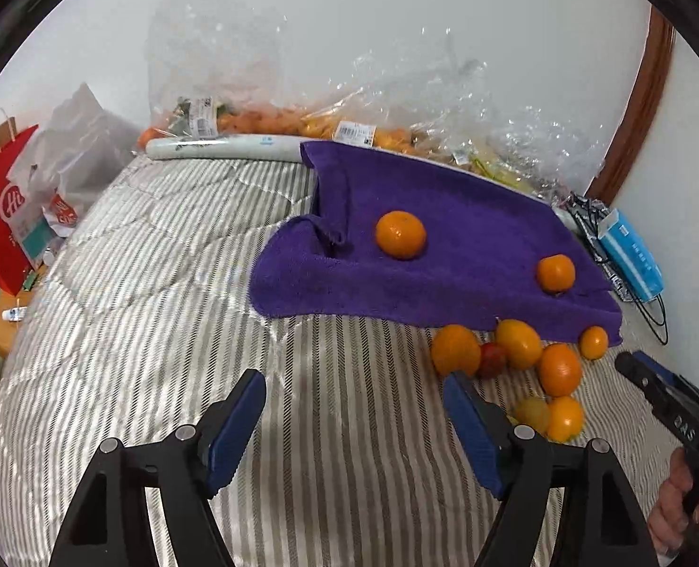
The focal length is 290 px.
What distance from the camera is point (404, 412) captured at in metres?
0.15

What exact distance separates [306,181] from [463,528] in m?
0.34

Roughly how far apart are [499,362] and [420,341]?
2.28 inches

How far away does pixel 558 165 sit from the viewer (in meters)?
0.34

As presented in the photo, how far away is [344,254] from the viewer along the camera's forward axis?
228 millimetres

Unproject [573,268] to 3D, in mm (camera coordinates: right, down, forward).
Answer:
(227, -19, 230)

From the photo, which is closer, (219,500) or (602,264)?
(219,500)

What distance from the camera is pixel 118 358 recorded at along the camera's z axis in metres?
0.14

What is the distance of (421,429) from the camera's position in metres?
0.15

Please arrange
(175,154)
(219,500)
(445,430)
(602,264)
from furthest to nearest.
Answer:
(602,264), (175,154), (445,430), (219,500)

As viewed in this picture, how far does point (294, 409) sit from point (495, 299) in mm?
152

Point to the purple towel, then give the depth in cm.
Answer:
[454,206], 32.6 cm

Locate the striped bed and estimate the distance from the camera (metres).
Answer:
[138, 300], 0.170 metres

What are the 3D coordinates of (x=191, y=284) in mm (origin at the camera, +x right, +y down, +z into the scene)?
(-115, 0, 190)

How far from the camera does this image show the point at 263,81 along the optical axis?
317mm

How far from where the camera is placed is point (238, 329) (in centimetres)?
17.4

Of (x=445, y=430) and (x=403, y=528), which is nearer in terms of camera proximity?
(x=403, y=528)

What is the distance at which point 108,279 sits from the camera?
0.17 metres

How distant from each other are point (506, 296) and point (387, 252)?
0.10 m
